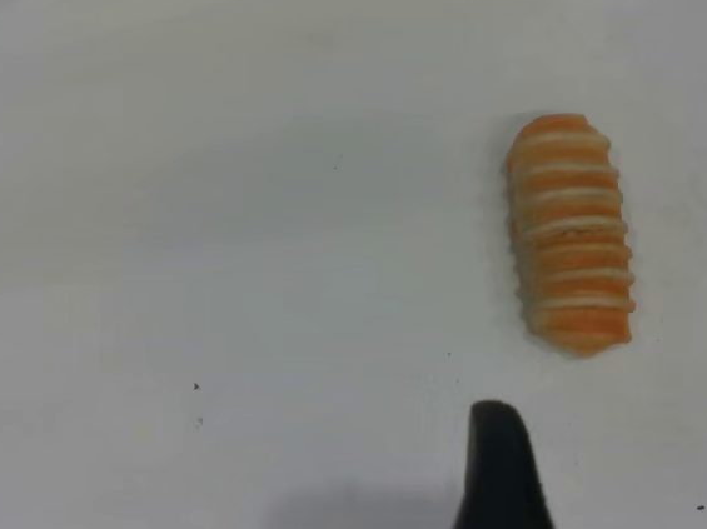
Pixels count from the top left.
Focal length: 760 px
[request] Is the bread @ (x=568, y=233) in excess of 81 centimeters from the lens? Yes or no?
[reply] No
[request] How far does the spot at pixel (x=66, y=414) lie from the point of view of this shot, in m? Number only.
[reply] 0.465
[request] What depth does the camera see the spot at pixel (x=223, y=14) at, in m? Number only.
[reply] 0.541
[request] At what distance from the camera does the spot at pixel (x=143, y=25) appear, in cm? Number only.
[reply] 54.2
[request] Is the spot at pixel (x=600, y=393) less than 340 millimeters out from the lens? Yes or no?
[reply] No
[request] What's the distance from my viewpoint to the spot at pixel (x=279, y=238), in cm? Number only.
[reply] 49.0
